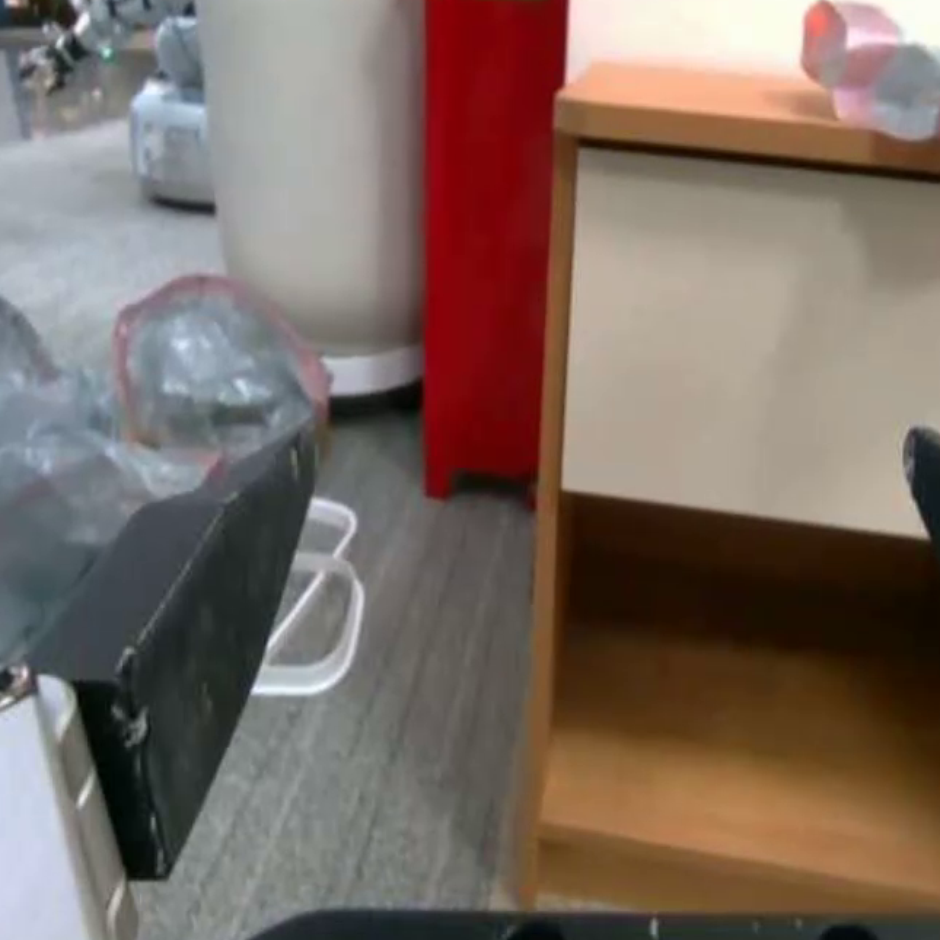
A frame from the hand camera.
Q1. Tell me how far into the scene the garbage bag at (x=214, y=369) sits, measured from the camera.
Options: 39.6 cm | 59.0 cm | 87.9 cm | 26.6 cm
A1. 87.9 cm

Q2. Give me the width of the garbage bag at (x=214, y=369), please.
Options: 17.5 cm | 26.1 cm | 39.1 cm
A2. 26.1 cm

